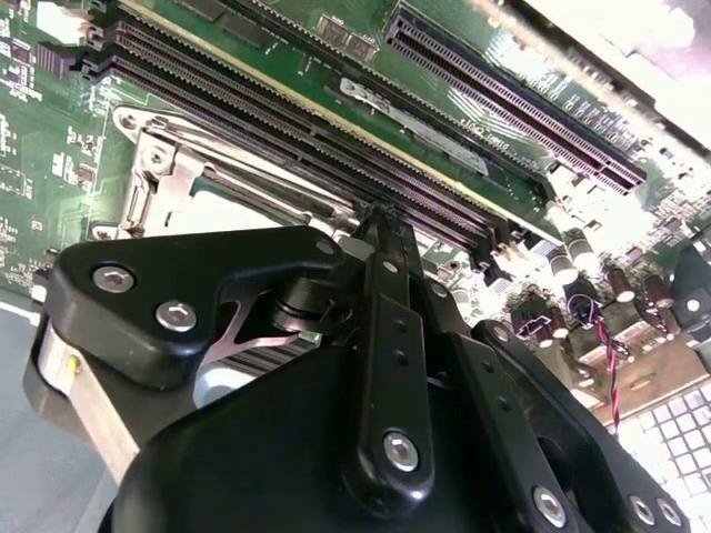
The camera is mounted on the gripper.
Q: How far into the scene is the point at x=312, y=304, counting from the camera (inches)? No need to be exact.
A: The camera sees the point at x=312, y=304 at a depth of 4 in.
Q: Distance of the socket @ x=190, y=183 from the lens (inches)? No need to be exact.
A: Looking through the camera, the socket @ x=190, y=183 is about 6 in away.
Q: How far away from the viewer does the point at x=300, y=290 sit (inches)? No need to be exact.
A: From where the picture was taken, the point at x=300, y=290 is about 4 in away.
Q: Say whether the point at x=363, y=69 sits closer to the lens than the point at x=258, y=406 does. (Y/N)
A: N.
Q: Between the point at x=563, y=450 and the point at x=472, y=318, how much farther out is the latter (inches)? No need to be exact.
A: The distance from the camera to the point at x=472, y=318 minus the distance to the point at x=563, y=450 comes out to 4 in.
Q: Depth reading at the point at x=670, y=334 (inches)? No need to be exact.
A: The estimated depth of the point at x=670, y=334 from the camera is 7 in.
